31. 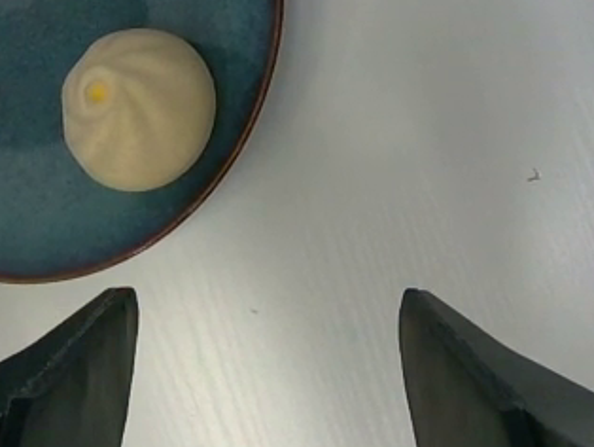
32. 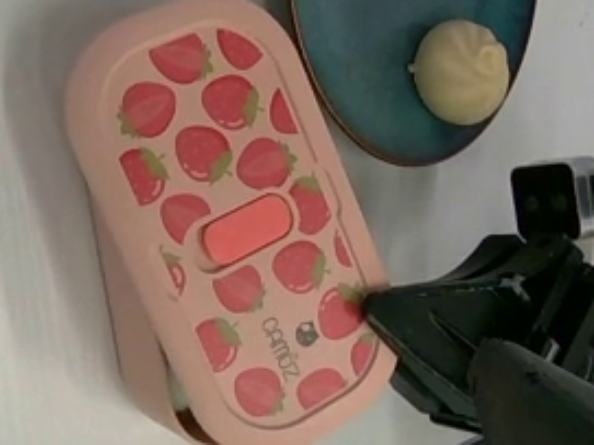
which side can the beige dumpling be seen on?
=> right
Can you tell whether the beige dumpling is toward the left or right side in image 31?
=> left
